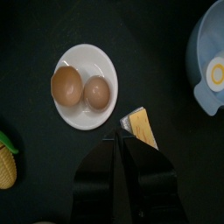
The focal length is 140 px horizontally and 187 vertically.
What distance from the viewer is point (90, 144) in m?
0.20

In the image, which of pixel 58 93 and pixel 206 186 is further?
pixel 206 186

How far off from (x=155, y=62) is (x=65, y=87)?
0.14 meters

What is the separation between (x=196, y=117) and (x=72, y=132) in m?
0.19

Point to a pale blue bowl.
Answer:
[202, 95]

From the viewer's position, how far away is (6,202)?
187mm

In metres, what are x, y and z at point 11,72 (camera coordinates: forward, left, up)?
(0.192, 0.142, 0.042)

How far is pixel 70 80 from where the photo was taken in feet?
0.56

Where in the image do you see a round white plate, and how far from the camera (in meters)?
[75,118], 0.193 meters

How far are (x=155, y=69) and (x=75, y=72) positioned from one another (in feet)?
0.39

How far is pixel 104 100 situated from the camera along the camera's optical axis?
18.0 cm

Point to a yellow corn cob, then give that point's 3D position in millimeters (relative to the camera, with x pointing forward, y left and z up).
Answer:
[7, 162], at (168, 130, -46)

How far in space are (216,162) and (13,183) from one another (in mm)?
298

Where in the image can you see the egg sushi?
(144, 130)

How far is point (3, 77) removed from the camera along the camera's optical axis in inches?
7.51

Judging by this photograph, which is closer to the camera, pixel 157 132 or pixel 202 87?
pixel 202 87

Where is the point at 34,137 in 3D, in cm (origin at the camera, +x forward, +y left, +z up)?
(19.3, 11.0, -2.6)

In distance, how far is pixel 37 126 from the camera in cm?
19.3

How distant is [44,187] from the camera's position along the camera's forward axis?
192mm

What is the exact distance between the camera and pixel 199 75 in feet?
0.53
